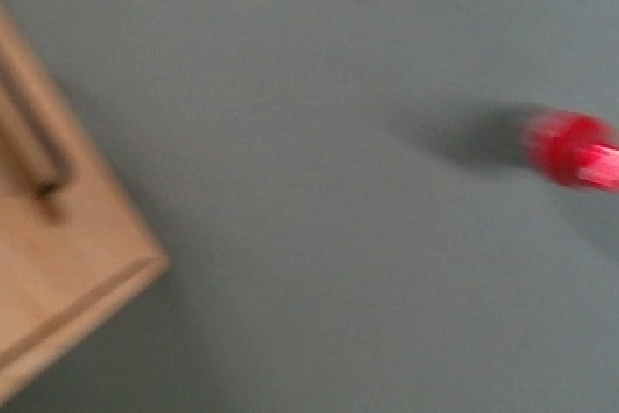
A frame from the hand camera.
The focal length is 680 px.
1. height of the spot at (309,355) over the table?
It's 0.000 m up.
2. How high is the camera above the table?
It's 0.601 m up.
